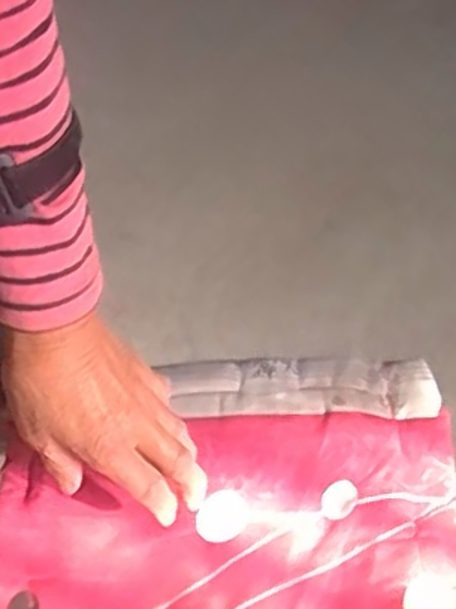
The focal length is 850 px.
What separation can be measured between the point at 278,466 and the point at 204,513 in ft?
0.20

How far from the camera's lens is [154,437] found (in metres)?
0.51

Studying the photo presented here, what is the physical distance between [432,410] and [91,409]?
9.65 inches

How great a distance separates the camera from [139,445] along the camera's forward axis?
0.50 m

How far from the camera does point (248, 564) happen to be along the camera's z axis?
540 mm

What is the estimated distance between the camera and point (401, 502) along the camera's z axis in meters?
0.56

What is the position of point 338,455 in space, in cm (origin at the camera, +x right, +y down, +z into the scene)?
(7.3, 10.1, 57.7)

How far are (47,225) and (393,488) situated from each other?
0.969 ft

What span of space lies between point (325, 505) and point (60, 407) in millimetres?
198

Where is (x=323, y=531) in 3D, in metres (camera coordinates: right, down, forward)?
(0.060, 0.145, 0.553)

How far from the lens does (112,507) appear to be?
0.57m

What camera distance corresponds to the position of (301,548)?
1.795 ft

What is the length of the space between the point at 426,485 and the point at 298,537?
90 mm

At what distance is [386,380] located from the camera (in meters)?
0.60

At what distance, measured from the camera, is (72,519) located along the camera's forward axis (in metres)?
0.57

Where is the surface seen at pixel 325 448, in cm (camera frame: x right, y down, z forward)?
(6.4, 9.6, 58.0)

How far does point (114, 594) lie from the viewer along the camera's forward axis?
539 millimetres
